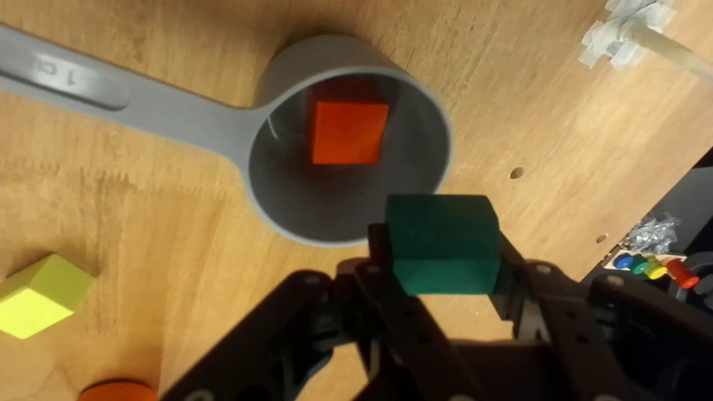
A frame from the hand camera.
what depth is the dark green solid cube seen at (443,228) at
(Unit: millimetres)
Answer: 145 mm.
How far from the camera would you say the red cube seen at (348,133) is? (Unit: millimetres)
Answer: 181 mm.
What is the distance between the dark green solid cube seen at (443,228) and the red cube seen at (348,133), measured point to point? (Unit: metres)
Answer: 0.064 m.
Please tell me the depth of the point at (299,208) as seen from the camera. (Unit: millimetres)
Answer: 187 mm.
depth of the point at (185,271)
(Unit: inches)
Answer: 10.1 in.
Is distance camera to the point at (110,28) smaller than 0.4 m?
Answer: Yes.
